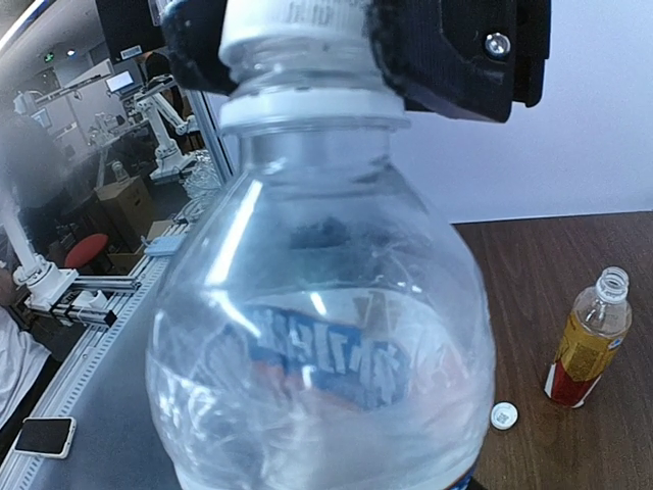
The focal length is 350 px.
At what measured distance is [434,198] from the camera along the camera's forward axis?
672mm

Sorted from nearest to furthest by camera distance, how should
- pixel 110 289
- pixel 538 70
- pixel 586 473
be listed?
pixel 538 70, pixel 586 473, pixel 110 289

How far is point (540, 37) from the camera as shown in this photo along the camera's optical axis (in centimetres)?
8.5

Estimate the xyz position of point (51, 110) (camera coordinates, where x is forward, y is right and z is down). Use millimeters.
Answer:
(2228, -2501, -1180)

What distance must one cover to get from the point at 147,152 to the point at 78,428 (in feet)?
10.27

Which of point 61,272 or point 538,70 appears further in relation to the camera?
point 61,272

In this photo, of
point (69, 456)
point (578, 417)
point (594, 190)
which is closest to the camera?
point (578, 417)

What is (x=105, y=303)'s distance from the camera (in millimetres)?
693

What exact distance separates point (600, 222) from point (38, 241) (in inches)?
120.43

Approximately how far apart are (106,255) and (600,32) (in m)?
2.24

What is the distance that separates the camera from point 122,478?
1.127 ft

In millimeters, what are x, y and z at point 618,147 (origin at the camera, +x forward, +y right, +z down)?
(515, 583, -194)

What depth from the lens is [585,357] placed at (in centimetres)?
25.9

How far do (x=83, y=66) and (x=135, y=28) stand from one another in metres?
3.18

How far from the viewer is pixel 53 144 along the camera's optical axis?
2226 millimetres

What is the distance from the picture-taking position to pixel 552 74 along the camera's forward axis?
475 mm

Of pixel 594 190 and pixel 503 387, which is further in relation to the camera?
pixel 594 190

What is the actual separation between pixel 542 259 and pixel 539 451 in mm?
328

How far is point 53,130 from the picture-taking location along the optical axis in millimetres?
2239

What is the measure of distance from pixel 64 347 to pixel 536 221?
1.04 meters

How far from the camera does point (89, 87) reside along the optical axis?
260.3 cm

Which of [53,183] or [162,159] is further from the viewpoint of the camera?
[53,183]

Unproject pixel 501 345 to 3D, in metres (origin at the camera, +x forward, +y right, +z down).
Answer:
(0.409, 0.226, 0.136)
